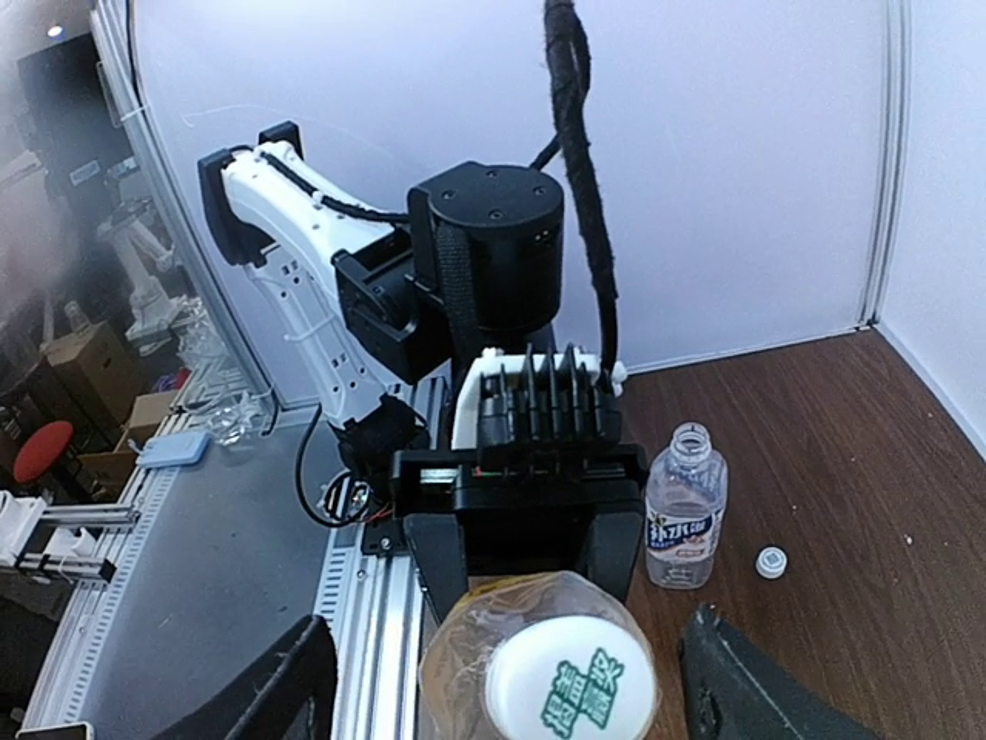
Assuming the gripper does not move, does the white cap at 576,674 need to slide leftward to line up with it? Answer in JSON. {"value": true}
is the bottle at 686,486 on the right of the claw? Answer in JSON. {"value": true}
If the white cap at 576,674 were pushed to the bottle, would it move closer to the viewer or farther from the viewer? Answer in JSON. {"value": "farther"}
